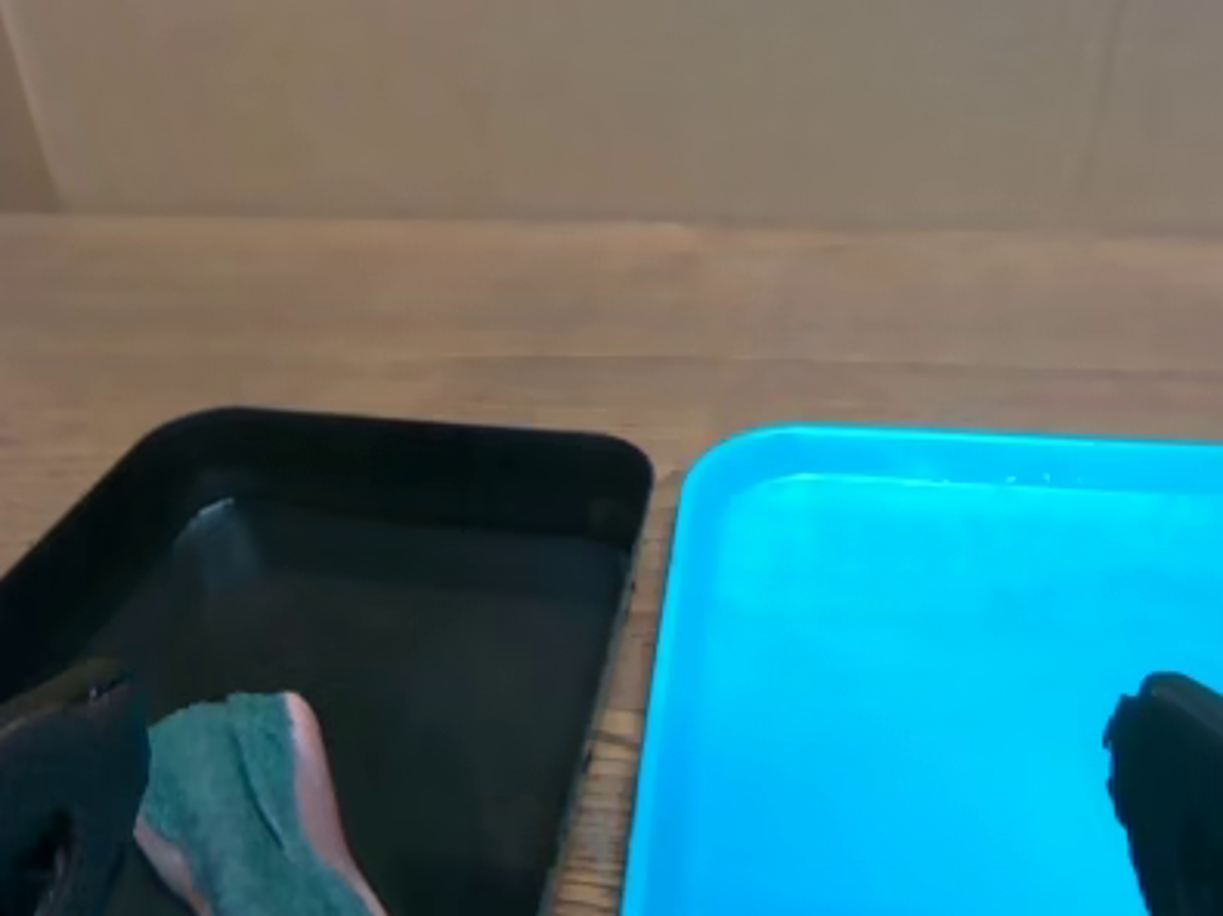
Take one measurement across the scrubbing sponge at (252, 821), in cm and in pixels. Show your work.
Real size ≈ 4.6 cm
Edges: (150, 857), (331, 795)
Apparent size = √((331 - 150)² + (857 - 795)²) = 191 px
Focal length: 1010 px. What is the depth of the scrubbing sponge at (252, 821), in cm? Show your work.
Depth = focal length × real size / apparent size = 1010 × 4.6 / 191 = 24.3 cm
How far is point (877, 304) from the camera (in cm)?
51.3
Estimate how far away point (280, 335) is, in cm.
50.6
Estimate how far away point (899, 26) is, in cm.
54.8
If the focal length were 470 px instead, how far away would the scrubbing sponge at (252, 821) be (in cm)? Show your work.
Depth = focal length × real size / apparent size = 470 × 4.6 / 191 = 11.3 cm
